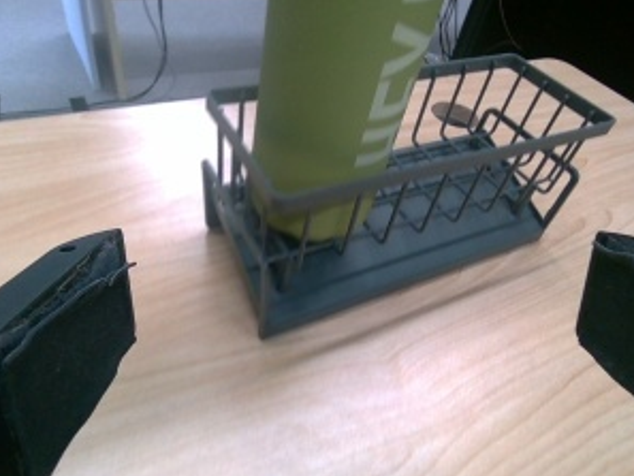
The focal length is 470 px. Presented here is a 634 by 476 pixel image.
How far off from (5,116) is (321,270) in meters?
1.551

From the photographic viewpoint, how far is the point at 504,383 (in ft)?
0.867

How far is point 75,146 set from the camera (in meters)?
0.352

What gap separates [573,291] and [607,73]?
1.204 m

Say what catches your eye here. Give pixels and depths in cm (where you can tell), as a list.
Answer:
- bottle [340, 88]: 18.5 cm
- wire basket [408, 212]

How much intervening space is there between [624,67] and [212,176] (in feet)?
4.379

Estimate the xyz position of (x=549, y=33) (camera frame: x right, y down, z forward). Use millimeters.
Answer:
(686, -605, 1376)

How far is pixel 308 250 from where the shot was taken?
0.249m

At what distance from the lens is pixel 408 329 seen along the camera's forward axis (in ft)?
0.919

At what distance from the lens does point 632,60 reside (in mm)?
1187

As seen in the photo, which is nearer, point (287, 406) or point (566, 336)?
point (287, 406)

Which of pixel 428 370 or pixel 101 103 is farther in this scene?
pixel 101 103

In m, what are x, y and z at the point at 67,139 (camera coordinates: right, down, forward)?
(-0.195, -0.076, 0.356)

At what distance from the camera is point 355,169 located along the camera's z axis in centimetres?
21.4

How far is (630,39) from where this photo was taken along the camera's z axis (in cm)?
118.3

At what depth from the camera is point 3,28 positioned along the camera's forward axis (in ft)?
5.849

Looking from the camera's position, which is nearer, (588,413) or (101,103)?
(588,413)

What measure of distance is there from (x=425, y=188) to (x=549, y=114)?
0.894 feet
